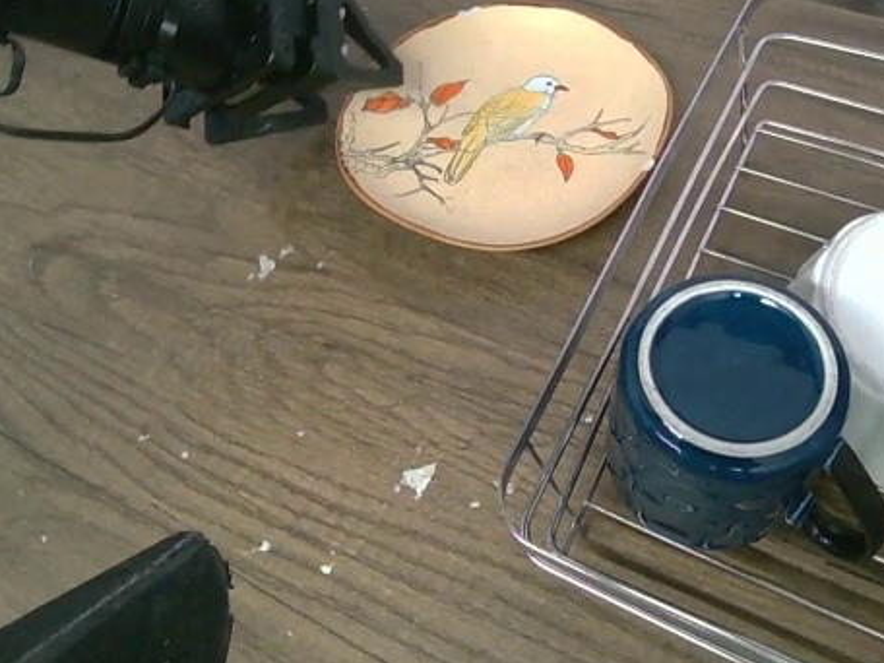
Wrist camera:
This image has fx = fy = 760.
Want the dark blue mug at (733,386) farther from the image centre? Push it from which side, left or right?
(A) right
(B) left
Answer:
B
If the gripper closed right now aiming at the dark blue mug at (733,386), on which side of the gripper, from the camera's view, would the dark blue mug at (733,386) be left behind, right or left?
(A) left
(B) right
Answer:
B
